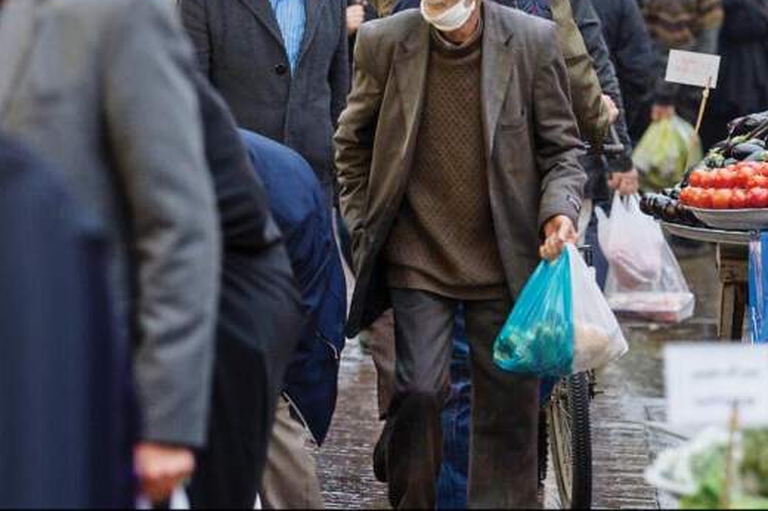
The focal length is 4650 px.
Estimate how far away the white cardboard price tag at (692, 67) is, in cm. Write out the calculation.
Edges: (666, 64), (718, 72)
Real size: about 22.8 cm
Size in pixels = sqrt((718 - 666)^2 + (72 - 64)^2) = 53 px
Depth = focal length * real size / size in pixels = 4650 * 22.8 / 53 = 2000.4 cm
